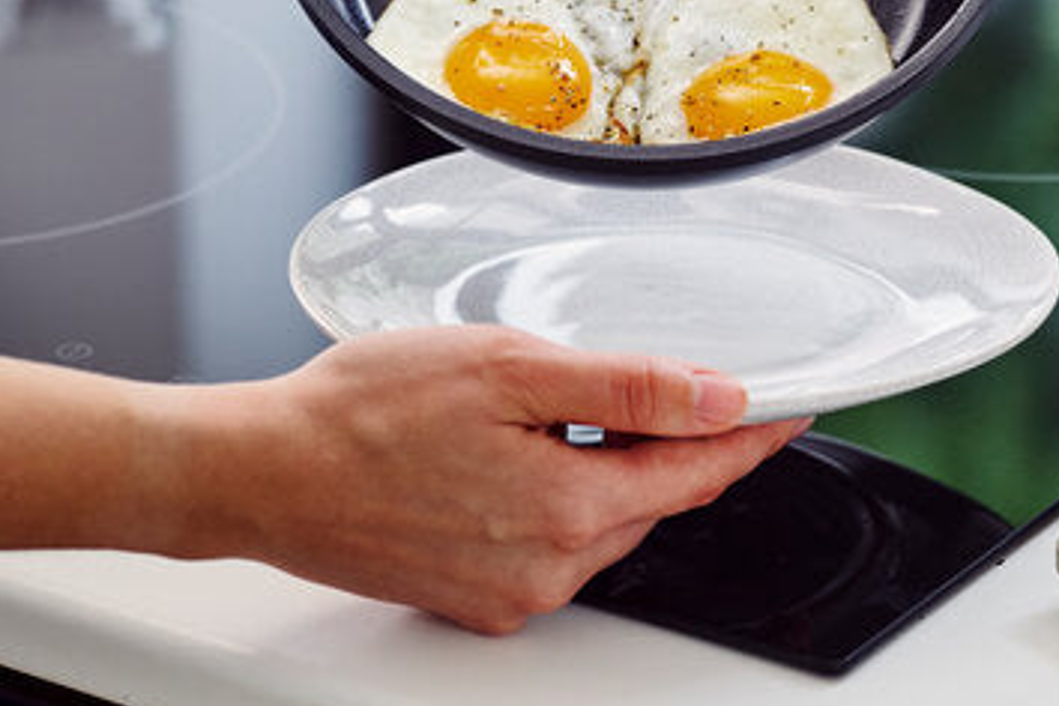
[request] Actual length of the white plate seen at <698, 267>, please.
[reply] About 19.2 centimetres
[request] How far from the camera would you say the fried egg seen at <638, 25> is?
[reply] About 115.1 centimetres
